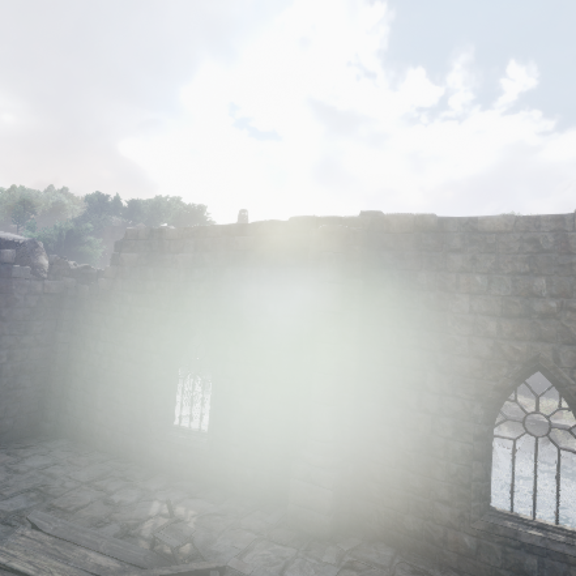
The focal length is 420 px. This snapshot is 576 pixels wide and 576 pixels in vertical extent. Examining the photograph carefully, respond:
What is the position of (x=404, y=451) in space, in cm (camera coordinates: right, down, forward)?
(243, 338, 899)

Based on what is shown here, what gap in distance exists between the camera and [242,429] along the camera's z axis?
426 inches

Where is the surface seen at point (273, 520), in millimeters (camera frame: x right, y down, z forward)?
(-315, 5099, 9602)

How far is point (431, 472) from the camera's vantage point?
871cm

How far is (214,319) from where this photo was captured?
11323 millimetres

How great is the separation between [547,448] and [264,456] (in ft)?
89.2

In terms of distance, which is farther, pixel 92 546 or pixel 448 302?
pixel 448 302

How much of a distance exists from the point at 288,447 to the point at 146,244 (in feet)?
23.2

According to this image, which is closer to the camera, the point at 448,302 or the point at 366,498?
the point at 448,302

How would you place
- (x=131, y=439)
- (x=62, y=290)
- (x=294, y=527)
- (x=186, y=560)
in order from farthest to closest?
(x=62, y=290) → (x=131, y=439) → (x=294, y=527) → (x=186, y=560)

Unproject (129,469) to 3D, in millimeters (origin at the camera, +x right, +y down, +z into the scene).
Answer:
(-4390, 5008, 11987)

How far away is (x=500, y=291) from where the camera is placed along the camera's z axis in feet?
27.1

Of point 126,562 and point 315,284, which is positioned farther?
point 315,284

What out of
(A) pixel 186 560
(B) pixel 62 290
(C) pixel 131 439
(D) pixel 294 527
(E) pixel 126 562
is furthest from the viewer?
(B) pixel 62 290

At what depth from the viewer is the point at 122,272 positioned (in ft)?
43.0

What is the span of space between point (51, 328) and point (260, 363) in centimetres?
780

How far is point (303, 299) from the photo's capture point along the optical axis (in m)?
10.2

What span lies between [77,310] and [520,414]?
1312 inches

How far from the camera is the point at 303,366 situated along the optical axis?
9.76 m

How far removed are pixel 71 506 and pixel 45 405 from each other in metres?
5.06

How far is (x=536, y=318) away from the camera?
795 centimetres

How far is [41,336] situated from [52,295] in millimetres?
1330

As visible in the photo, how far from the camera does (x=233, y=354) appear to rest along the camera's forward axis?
11034 millimetres
